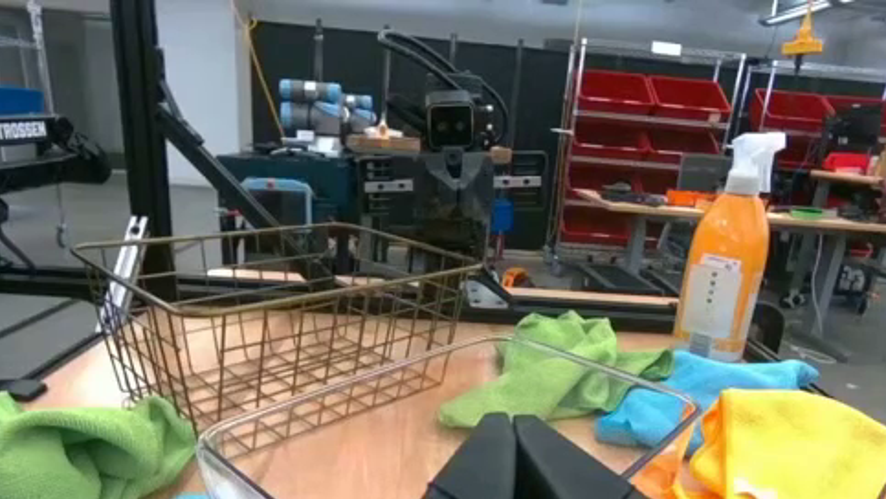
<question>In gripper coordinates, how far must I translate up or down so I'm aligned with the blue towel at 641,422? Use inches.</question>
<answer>For the arm to point straight at the blue towel at 641,422, its up/down shift in the gripper frame is 7.3 inches down.</answer>
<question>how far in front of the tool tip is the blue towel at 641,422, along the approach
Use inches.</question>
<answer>That'd be 13.4 inches.</answer>
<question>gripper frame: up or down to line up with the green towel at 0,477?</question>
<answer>To aim directly at the green towel at 0,477, the end effector must shift, in its own frame, down.</answer>
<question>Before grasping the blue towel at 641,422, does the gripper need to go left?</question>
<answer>No</answer>
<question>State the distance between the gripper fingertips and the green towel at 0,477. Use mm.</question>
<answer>The fingertips are 297 millimeters from the green towel at 0,477.</answer>
